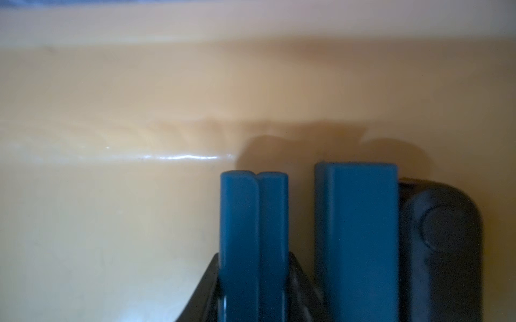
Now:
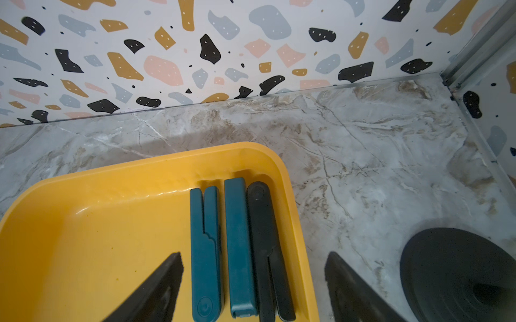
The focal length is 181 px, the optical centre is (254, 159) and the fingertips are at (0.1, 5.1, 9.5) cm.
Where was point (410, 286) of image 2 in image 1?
out of view
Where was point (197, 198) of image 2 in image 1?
[245, 200]
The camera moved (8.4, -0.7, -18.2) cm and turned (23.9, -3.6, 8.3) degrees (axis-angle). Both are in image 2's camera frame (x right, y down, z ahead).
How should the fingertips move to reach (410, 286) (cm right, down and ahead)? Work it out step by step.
Same point in image 1: out of view, so can't triangulate
Estimated depth ≈ 19.1 cm
Right of the camera ≈ 16.6 cm
Down from the camera ≈ 12.6 cm
From the fingertips = (right, down, depth) - fingertips = (16.6, 12.6, 19.1) - (0.1, 5.1, 9.5) = (16.5, 7.5, 9.6) cm
Would the fingertips close on that exact spot? no
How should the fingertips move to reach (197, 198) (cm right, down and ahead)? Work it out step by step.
Same point in image 1: (245, 200)
Lens distortion: small
Without the rotation = (245, 200) rotated by (-23.9, 3.6, -8.3) degrees = (269, 294)
Parallax in y = 294 - 198 = 96 px
Pixels from centre = 294 - 159 = 135 px
Depth = (focal length * move down - pixels from centre * move ahead) / parallax = (181 * (-0.7) - 135 * (-18.2)) / 96 = (-126.7 - (-2457)) / 96 = 2330.3 / 96 = 24.3 cm
Right of the camera ≈ -7.7 cm
Down from the camera ≈ 4.9 cm
From the fingertips = (right, down, depth) - fingertips = (-7.7, 4.9, 24.3) - (0.1, 5.1, 9.5) = (-7.8, -0.2, 14.8) cm
Would the fingertips close on that exact spot? no
